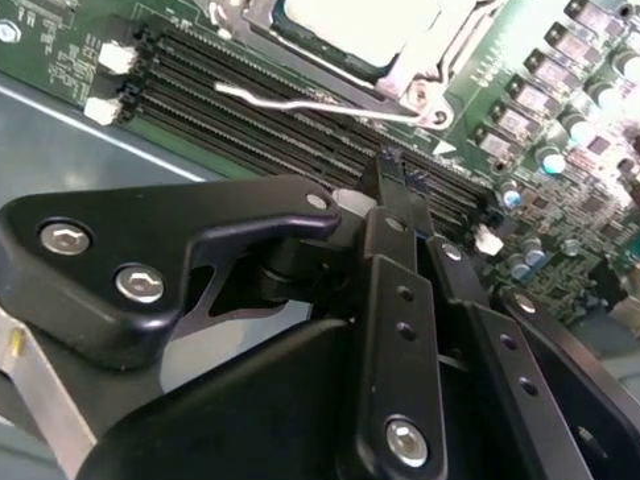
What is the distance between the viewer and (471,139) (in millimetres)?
192

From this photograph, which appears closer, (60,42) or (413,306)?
(413,306)

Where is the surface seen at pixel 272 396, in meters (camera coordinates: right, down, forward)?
(-0.006, 0.021, 0.070)

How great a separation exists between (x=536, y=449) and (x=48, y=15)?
0.19 metres

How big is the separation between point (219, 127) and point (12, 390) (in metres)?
0.13

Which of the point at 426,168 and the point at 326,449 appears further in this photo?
the point at 426,168

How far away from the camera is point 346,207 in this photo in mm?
126

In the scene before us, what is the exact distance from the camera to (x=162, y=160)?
201 millimetres

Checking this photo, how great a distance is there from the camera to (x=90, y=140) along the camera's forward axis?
192mm

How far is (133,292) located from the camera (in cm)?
7.2

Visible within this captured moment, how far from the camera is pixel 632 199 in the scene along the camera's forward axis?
19.9 centimetres

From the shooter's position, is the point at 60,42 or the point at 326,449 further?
the point at 60,42

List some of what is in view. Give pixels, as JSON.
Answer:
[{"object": "thin wire lever", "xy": [314, 107]}]

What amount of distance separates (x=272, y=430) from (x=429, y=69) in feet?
0.47

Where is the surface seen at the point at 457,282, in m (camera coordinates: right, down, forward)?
(0.029, 0.009, 0.109)

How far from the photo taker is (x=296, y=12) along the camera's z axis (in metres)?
0.16

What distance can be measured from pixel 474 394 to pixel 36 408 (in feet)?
0.21

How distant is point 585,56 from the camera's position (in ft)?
0.55
